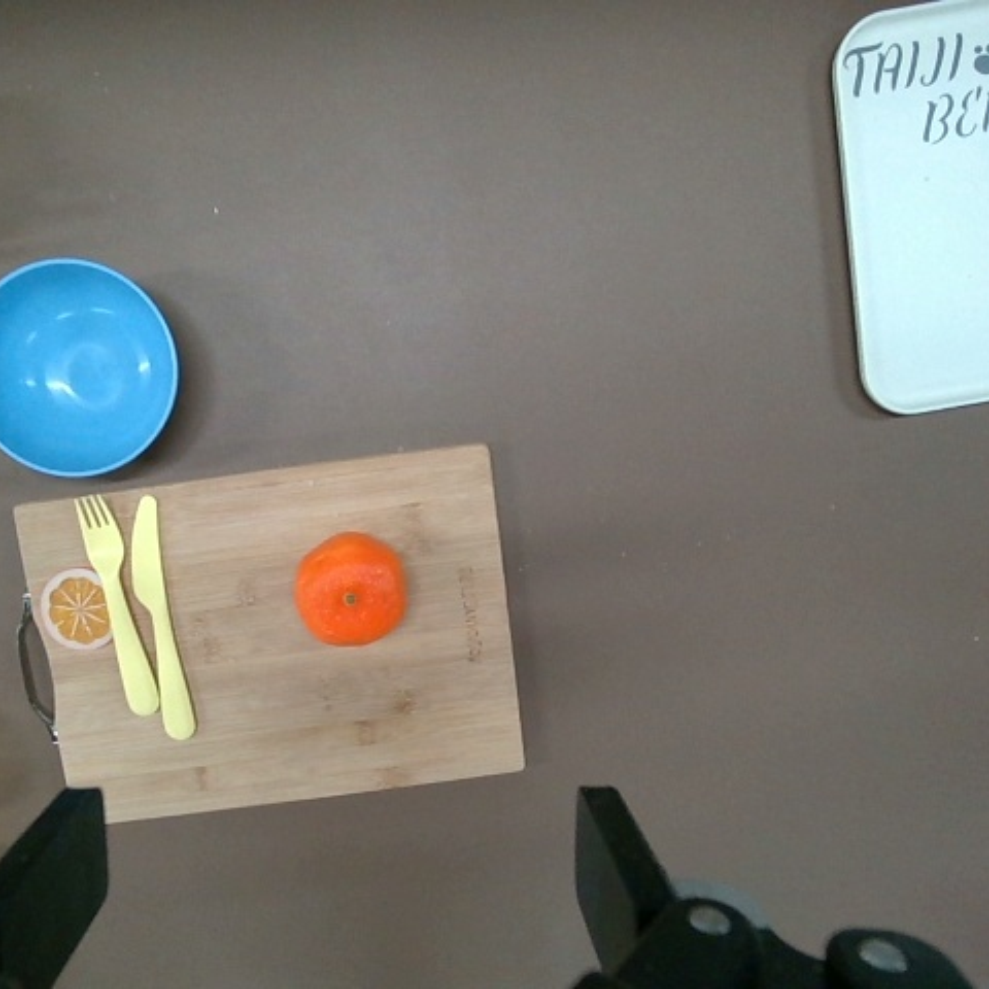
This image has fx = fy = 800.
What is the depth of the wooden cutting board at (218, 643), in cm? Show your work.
Physical size ~ 32.1 cm
Opposite edges: (50, 665), (506, 608)
Size in pixels = sqrt((506 - 50)**2 + (665 - 608)**2) = 460 px
Distance from the camera = focal length * physical size / size in pixels = 800 * 32.1 / 460 = 55.8 cm
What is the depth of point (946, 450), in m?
0.560
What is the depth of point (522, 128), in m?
0.530
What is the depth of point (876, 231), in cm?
54.0
